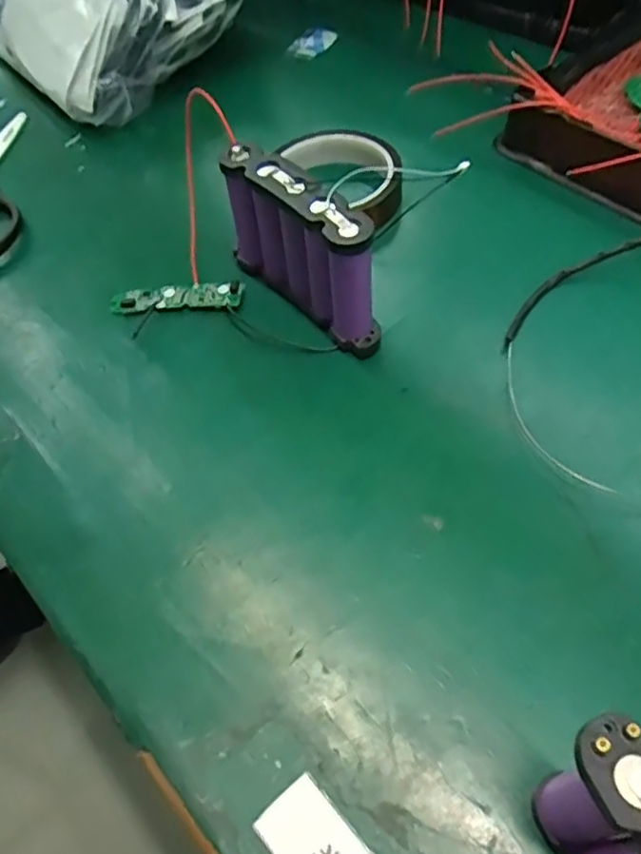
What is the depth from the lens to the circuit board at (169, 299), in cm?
39.7
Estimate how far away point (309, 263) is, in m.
0.35
